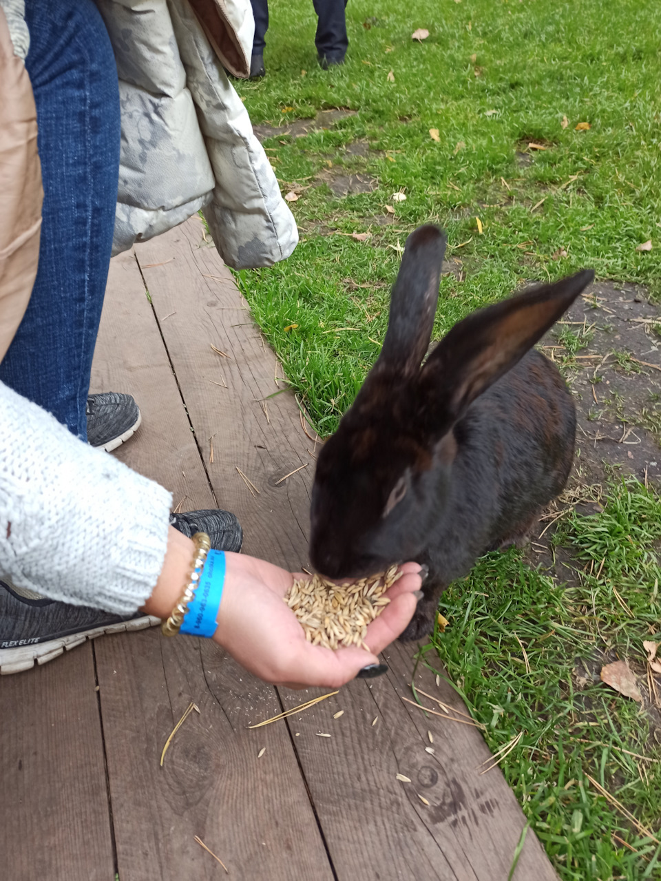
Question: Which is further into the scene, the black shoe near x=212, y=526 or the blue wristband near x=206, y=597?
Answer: the black shoe

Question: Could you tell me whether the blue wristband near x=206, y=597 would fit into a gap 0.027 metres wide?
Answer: yep

